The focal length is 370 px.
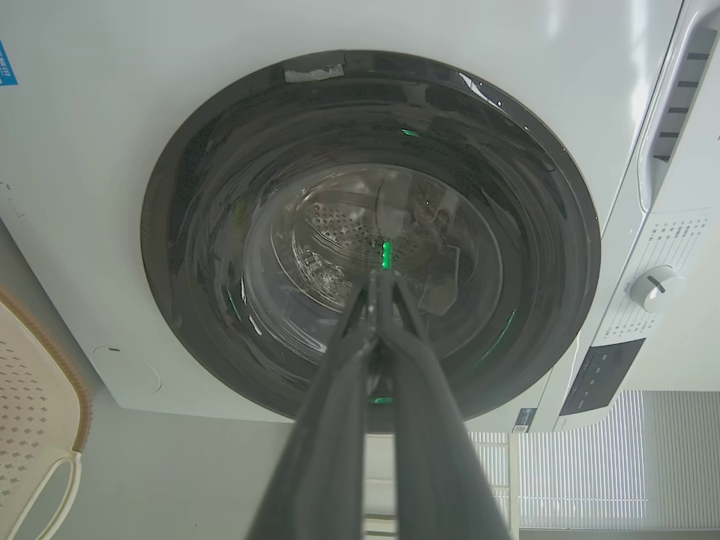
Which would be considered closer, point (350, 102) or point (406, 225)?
point (350, 102)

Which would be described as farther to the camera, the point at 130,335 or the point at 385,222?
the point at 130,335

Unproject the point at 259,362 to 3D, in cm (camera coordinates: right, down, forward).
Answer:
(-13.1, 12.1, 49.6)

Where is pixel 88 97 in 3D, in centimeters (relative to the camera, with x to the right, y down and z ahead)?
(-26.2, -16.6, 35.9)

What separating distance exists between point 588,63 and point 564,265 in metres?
0.184

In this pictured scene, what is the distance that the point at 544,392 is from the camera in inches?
21.10

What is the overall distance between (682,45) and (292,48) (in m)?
0.322

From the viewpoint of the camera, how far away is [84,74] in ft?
1.138

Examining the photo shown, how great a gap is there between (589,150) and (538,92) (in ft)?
0.256

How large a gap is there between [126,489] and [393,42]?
0.840 metres

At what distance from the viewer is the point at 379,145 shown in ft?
1.051

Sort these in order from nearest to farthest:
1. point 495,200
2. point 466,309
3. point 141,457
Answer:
point 495,200, point 466,309, point 141,457

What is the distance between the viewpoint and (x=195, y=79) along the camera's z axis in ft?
1.084

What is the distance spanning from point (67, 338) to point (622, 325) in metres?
0.792

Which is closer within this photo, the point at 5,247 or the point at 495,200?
the point at 495,200

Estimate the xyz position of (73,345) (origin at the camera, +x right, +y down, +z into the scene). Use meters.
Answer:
(-0.435, 0.115, 0.583)

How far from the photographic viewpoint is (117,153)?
386 millimetres

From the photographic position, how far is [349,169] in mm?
348

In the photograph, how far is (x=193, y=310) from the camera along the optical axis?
0.449 metres

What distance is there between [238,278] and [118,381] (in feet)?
1.135

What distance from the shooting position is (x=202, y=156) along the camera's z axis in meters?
0.337

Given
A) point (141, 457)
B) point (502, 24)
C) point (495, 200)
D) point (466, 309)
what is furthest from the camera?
point (141, 457)

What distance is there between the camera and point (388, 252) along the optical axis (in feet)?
1.453
